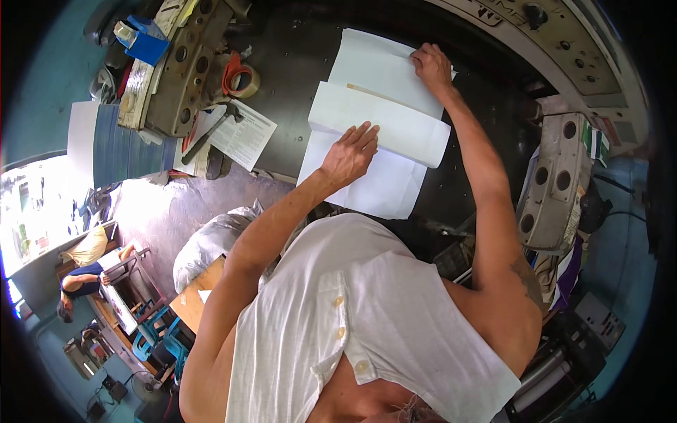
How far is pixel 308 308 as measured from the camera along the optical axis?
21.7 cm

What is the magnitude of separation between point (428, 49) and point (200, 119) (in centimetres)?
66.6

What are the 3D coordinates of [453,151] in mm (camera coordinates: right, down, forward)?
(334, -146, 512)

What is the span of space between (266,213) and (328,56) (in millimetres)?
445

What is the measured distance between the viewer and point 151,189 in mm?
1634

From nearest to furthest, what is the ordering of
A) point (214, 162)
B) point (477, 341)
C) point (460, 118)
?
point (477, 341) < point (460, 118) < point (214, 162)

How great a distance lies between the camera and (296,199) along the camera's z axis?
0.40 meters

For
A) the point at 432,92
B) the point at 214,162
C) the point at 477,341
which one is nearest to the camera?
the point at 477,341

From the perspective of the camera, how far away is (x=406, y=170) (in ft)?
1.77

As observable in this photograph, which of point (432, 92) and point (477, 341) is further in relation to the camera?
point (432, 92)

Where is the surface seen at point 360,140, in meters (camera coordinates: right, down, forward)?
(0.059, -0.130, 0.419)

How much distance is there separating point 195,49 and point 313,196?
0.45 m

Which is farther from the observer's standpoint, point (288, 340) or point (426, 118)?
point (426, 118)

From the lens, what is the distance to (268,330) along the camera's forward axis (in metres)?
0.20

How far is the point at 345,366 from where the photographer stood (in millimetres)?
155

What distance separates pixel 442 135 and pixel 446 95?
0.10 metres

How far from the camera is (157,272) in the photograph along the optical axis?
185.5 cm

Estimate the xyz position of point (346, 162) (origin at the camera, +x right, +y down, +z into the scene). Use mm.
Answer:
(29, -82, 414)

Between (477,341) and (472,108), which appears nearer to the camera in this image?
(477,341)

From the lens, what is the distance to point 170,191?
5.300 ft

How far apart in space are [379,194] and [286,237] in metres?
0.29

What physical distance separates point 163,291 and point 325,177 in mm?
2538

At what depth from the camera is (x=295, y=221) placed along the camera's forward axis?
0.40 m
